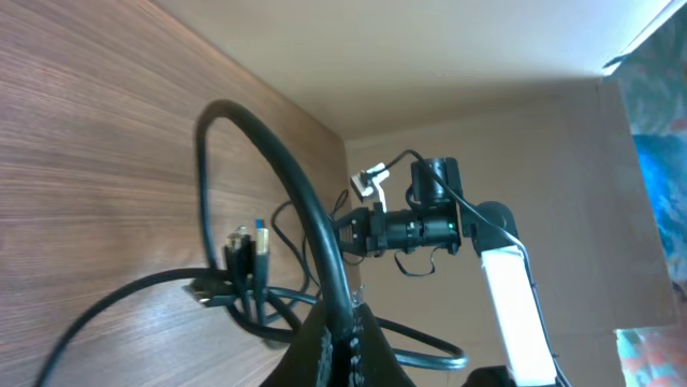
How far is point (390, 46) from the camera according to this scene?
61.6cm

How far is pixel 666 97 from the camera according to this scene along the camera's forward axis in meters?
1.32

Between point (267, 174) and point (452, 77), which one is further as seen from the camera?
point (452, 77)

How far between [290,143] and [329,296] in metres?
0.69

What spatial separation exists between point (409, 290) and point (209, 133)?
756mm

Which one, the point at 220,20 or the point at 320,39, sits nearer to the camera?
the point at 220,20

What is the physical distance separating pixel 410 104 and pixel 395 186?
0.28 metres

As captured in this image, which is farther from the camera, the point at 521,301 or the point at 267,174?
the point at 267,174

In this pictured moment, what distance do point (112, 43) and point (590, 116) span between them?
104.5 cm

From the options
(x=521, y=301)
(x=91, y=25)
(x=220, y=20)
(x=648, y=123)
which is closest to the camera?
(x=91, y=25)

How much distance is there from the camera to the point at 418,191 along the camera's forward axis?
20.03 inches

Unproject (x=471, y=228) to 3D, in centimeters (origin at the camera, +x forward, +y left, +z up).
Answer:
(46.6, -17.0, -4.5)

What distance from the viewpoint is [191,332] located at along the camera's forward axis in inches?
16.35

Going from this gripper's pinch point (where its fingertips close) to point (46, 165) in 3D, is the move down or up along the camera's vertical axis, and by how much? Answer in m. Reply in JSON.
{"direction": "up", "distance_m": 0.059}

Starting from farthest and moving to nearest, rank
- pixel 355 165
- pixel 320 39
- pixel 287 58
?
pixel 355 165 → pixel 287 58 → pixel 320 39

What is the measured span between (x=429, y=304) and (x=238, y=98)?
773mm

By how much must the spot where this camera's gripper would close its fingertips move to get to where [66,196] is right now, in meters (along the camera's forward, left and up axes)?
(0.208, 0.245, 0.032)

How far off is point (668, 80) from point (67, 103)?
183.8 centimetres

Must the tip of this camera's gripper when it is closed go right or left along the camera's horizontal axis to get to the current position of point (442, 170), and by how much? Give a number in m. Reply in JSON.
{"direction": "right", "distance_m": 0.142}

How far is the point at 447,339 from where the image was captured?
989 mm

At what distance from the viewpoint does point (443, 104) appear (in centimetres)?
90.0

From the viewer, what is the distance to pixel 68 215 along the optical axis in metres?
0.30

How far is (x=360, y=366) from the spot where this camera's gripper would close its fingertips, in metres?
0.04

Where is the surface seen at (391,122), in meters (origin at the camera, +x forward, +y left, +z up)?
(0.990, -0.132, 0.206)

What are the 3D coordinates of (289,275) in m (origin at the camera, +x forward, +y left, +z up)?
(0.661, 0.105, -0.154)

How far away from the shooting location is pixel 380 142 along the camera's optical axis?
1092 millimetres

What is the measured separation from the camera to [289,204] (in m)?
0.70
